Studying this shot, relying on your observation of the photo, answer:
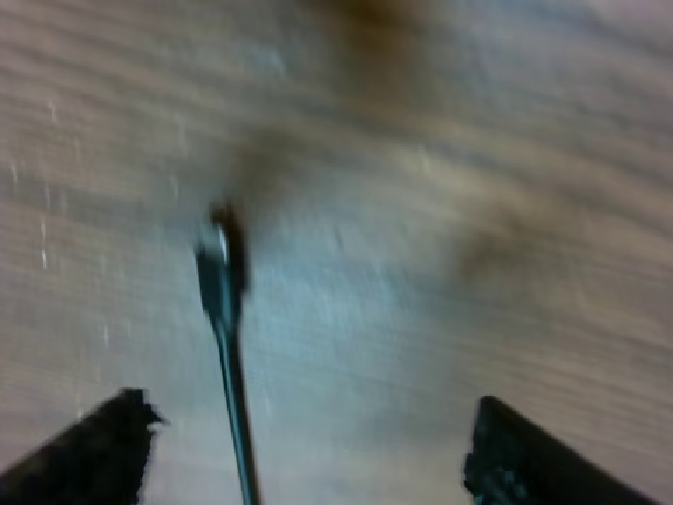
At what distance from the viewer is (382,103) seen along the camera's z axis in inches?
3.83

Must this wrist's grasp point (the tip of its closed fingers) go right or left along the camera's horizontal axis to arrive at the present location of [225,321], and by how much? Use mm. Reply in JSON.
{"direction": "left", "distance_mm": 27}

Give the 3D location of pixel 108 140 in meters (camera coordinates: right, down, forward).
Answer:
(-0.054, -0.026, 0.105)

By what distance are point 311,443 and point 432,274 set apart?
76mm

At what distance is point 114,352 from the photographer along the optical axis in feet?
0.453

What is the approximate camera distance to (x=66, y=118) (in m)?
0.102

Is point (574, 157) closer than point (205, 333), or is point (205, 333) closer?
point (574, 157)

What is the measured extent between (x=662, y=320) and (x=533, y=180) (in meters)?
0.055

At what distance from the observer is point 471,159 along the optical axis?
0.102 m

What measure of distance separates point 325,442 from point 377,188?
0.091 meters

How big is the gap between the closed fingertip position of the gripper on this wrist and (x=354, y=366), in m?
0.040

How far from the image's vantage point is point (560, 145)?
0.100 meters

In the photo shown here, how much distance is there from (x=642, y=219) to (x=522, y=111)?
40 mm

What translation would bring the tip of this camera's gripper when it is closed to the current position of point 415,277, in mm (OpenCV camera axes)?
(24, -28, 23)

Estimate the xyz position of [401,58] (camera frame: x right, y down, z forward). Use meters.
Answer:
(0.013, -0.040, 0.093)

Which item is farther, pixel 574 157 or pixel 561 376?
pixel 561 376

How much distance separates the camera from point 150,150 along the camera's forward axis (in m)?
0.105

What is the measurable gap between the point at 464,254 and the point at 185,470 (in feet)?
0.422

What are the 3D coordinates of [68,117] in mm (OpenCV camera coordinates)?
(-62, -31, 102)

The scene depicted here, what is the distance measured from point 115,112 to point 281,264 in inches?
2.09

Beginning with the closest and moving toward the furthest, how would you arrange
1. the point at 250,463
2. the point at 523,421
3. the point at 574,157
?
the point at 523,421 < the point at 574,157 < the point at 250,463

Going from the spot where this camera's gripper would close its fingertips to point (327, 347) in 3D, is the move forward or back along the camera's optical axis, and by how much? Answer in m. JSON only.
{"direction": "forward", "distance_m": 0.036}

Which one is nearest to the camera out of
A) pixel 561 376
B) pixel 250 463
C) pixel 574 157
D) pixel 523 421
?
pixel 523 421

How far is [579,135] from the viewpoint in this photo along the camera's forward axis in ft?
0.322

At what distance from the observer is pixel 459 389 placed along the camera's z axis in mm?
136

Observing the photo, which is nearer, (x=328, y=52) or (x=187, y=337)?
(x=328, y=52)

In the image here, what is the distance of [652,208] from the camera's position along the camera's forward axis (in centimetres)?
10.5
